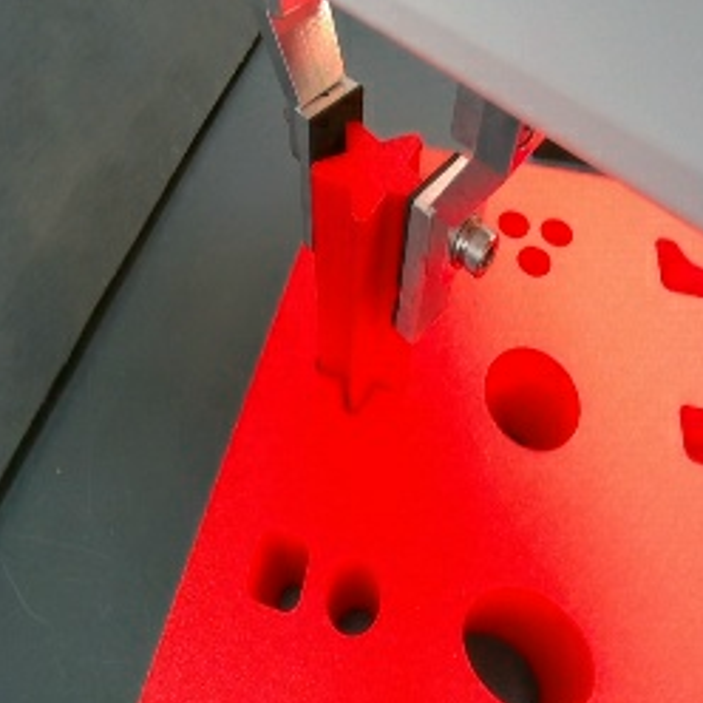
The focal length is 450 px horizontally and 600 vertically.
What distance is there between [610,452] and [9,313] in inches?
11.36

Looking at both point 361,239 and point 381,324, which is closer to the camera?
point 361,239

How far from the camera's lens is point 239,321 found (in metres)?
0.264

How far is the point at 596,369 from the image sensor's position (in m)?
0.177

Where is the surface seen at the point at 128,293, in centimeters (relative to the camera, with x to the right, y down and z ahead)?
(-14.2, -2.8, 28.1)

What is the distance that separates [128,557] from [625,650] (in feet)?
0.645

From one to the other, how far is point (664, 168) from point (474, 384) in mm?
119

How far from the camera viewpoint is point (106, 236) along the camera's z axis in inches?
11.13

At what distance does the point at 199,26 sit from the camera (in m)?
0.375

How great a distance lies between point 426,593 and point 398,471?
0.033 m

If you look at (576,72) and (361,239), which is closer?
(576,72)

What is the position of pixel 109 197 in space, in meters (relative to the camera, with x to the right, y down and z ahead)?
(-0.160, -0.076, 0.288)

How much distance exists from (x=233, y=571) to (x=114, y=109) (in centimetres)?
26.6

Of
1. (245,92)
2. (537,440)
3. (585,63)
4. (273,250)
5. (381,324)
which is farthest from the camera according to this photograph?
(245,92)

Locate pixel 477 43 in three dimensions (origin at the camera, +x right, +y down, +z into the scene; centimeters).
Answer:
(2.1, -3.8, 7.3)

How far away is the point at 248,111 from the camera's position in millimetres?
376

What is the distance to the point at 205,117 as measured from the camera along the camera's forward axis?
0.369 meters

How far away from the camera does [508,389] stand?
0.194 metres

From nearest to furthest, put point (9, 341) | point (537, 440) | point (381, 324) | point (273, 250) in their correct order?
point (381, 324) < point (537, 440) < point (9, 341) < point (273, 250)

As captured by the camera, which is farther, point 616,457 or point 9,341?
point 9,341

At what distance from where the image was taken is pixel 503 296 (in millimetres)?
197

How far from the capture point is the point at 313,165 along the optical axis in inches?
4.94

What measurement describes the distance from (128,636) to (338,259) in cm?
15.3
